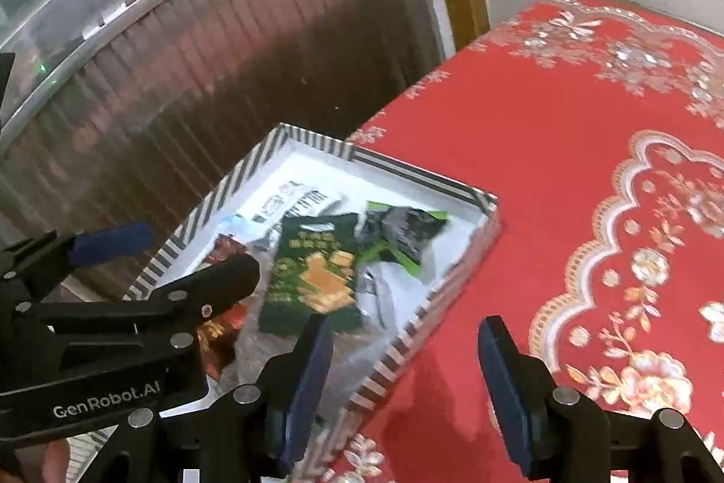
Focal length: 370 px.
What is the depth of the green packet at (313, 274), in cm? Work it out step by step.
Physical size ≈ 4.8 cm
Edge pixels: (270, 276), (356, 273)
Apparent size = √((356 - 270)² + (276 - 273)²) = 86 px
Depth = focal length · physical size / apparent size = 370 · 4.8 / 86 = 20.7 cm
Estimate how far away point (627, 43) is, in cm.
34.9
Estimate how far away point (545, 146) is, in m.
0.282
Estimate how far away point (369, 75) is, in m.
0.578
